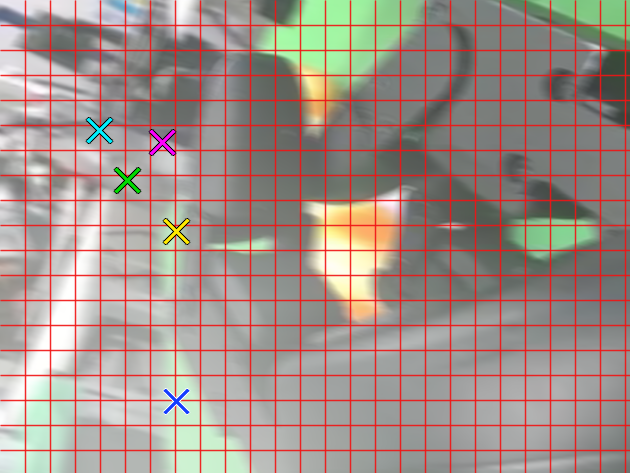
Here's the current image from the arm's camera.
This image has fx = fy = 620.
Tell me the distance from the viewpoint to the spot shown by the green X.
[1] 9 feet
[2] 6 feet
1
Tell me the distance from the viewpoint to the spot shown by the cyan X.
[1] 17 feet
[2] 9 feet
2
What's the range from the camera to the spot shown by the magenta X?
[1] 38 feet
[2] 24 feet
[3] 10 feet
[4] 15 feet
3
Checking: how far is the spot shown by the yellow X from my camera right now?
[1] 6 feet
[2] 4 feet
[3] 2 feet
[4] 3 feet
4
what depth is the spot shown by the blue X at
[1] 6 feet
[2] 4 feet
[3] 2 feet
3
